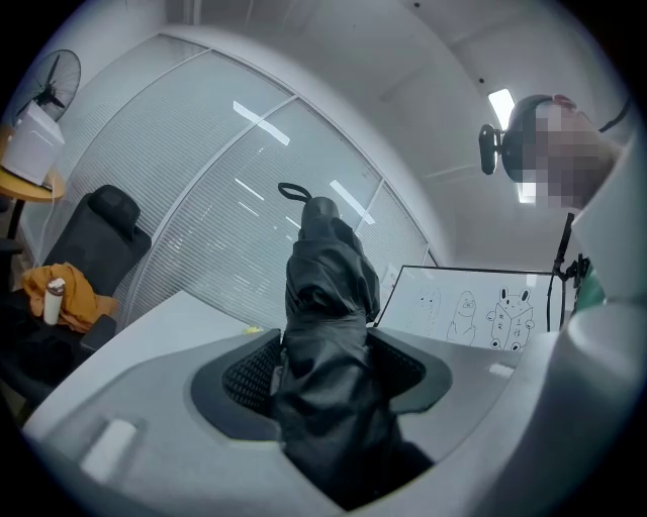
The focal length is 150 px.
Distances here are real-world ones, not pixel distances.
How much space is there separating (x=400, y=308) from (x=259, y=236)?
117.4cm

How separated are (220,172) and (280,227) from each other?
520mm

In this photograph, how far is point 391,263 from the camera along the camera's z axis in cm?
148.2

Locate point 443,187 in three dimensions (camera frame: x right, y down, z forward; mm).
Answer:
(1766, -1017, 1778)

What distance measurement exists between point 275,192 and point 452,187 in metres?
2.32

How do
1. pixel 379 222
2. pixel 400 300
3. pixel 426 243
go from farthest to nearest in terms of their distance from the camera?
pixel 426 243 > pixel 379 222 > pixel 400 300

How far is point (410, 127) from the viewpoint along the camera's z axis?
1401 millimetres

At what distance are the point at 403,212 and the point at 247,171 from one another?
1577 millimetres

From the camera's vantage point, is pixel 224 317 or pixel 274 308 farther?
pixel 274 308

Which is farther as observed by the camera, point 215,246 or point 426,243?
point 426,243

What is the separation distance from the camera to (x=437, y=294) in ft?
3.04

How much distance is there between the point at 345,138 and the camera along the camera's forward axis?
3.828ft

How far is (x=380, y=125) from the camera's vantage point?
1.38 m

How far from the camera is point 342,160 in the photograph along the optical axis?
1.16 metres

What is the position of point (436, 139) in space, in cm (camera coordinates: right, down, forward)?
(137.1, -141.4, 131.4)

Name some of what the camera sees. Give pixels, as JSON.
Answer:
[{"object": "umbrella", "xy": [329, 332]}]

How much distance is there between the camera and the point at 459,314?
28.46 inches

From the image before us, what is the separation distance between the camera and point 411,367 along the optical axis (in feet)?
0.21
